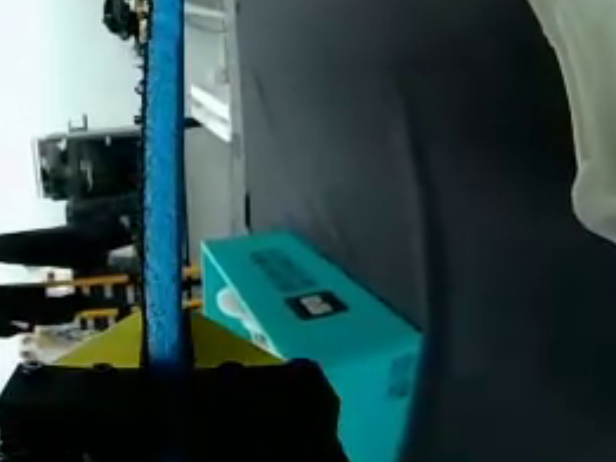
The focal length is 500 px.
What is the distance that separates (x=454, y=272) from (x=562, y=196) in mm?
140

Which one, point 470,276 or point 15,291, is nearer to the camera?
point 470,276

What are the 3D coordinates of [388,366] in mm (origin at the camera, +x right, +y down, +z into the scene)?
(82, 131, 467)

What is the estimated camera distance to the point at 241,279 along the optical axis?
0.613m

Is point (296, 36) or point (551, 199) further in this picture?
point (296, 36)

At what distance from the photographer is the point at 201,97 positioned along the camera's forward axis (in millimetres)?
2758

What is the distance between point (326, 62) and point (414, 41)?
183mm

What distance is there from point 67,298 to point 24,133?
115.9 cm

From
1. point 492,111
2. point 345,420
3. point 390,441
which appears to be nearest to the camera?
point 492,111

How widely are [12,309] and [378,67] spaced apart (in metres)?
2.273

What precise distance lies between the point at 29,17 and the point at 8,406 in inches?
126.59

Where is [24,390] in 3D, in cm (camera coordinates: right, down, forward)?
(-4.2, 2.8, 6.8)

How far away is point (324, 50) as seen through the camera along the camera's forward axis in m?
0.590

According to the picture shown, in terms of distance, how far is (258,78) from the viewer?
0.828 meters

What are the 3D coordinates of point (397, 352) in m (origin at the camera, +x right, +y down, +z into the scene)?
(0.090, 0.117, 0.467)

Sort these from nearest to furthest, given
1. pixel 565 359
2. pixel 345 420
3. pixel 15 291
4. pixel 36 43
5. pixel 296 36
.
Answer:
1. pixel 565 359
2. pixel 345 420
3. pixel 296 36
4. pixel 15 291
5. pixel 36 43

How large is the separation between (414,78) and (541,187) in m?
0.173

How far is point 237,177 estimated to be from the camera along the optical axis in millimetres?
1024

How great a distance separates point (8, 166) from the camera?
8.852 feet

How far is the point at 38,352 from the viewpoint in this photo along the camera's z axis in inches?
123.59

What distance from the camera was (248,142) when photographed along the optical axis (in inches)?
35.96

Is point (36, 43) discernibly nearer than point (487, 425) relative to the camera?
No

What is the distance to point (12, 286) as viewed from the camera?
2.110 m
